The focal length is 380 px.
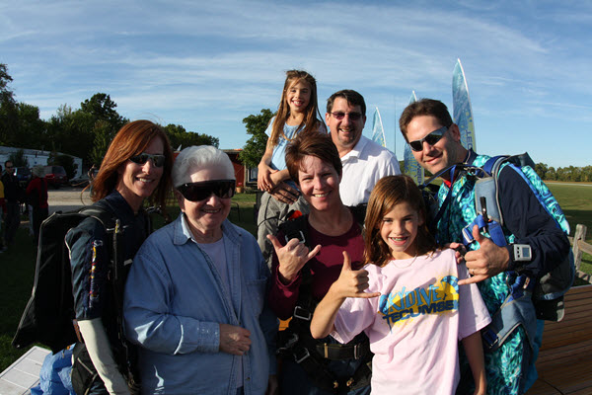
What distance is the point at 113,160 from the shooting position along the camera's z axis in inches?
90.0

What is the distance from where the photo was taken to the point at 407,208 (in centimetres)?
214

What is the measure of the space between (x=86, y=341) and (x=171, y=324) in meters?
0.41

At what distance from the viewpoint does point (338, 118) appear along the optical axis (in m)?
3.41

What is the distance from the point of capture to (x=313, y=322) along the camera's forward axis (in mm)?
2041

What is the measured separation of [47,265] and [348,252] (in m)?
1.65

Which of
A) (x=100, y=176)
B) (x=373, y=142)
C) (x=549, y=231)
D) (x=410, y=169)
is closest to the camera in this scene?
(x=549, y=231)

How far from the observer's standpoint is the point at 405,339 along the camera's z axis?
2.01 meters

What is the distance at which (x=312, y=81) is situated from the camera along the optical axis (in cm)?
397

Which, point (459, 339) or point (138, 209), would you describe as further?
point (138, 209)

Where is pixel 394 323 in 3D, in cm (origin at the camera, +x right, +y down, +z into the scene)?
(53, 68, 205)

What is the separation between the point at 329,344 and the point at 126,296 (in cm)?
114

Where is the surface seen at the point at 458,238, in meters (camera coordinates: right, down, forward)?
(0.96, 0.24, 2.26)

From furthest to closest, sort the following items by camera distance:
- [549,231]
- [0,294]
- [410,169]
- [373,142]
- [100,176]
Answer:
[410,169]
[0,294]
[373,142]
[100,176]
[549,231]

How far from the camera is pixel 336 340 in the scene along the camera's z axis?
7.08 feet

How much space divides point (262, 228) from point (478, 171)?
83.0 inches

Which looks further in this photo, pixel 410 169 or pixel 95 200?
pixel 410 169

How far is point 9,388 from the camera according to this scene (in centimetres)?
366

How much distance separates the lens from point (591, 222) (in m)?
22.3

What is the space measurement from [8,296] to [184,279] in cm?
728

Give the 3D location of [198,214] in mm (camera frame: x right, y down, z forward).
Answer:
(-544, 97, 2135)

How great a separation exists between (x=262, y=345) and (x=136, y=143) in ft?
4.63

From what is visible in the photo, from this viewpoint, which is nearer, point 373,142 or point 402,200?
point 402,200
